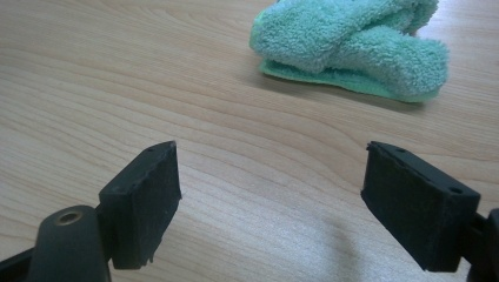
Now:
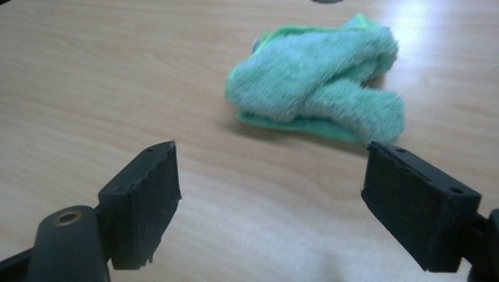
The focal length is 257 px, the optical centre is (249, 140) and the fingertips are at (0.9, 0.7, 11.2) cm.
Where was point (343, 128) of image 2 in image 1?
[377, 81]
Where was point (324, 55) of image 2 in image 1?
out of view
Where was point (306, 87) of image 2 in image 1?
[342, 31]
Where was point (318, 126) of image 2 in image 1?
[349, 79]
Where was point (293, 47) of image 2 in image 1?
out of view
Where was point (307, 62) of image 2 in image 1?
[344, 4]
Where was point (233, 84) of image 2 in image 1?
[261, 27]
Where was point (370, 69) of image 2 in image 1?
[406, 21]
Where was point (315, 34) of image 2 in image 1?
out of view
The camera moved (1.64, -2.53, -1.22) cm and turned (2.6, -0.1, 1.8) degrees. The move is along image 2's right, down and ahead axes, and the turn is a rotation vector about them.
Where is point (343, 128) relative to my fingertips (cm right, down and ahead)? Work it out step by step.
Match in image 1: (377, 81)
Lens distortion: small
Without the rotation = (377, 81) rotated by (-2.6, 0.1, -1.8) degrees = (375, 89)
Parallax in y = 89 − 128 = -39 px
Pixels from centre = 89 − 140 = -51 px
Depth = (focal length × move down − pixels from centre × move ahead) / parallax = (257 × (-2.53) − (-51) × (-1.22)) / (-39) = (-650.21 − 62.22) / (-39) = -712.43 / (-39) = 18.3 cm
Right of the camera = (x − centre x) × depth / focal length = (343 − 249) × 18.3 / 257 = 6.7 cm
Down from the camera = (y − centre y) × depth / focal length = (128 − 140) × 18.3 / 257 = -0.9 cm
From the fingertips = (right, down, depth) − fingertips = (6.7, -0.9, 18.3) − (0.9, 0.7, 11.2) = (5.8, -1.6, 7.1) cm
Between the fingers? no
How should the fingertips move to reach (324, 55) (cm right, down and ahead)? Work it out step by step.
Match in image 1: out of view, so can't triangulate
Depth ≈ 17.4 cm
Right of the camera = (x − centre x) × depth / focal length = (324 − 249) × 17.4 / 257 = 5.1 cm
Down from the camera = (y − centre y) × depth / focal length = (55 − 140) × 17.4 / 257 = -5.8 cm
From the fingertips = (right, down, depth) − fingertips = (5.1, -5.8, 17.4) − (0.9, 0.7, 11.2) = (4.2, -6.5, 6.2) cm
Between the fingers? no
